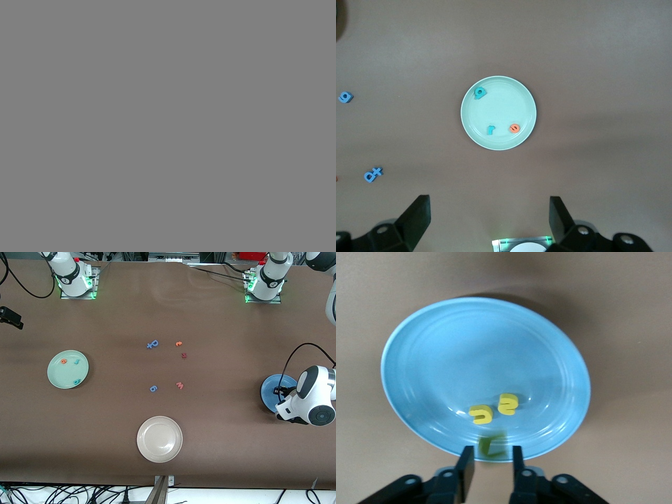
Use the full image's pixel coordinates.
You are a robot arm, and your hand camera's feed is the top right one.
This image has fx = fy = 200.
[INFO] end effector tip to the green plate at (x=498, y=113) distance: 40.2 centimeters
